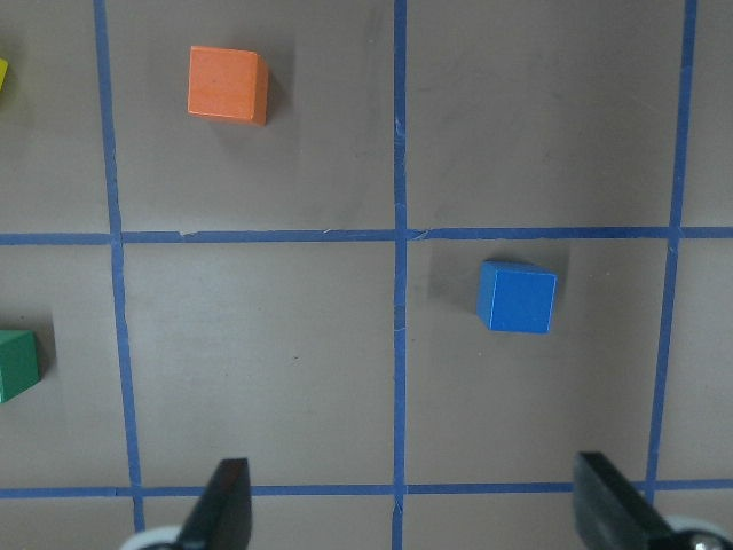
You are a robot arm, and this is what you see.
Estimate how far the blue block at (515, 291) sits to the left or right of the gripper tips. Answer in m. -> 0.104 right
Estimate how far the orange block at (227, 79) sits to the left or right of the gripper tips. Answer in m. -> 0.117 left
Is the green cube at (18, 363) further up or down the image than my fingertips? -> up
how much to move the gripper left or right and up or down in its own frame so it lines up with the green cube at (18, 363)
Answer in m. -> 0.311 left and 0.044 down
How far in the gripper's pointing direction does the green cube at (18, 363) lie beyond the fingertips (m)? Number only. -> 0.288
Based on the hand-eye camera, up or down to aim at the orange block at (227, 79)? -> up
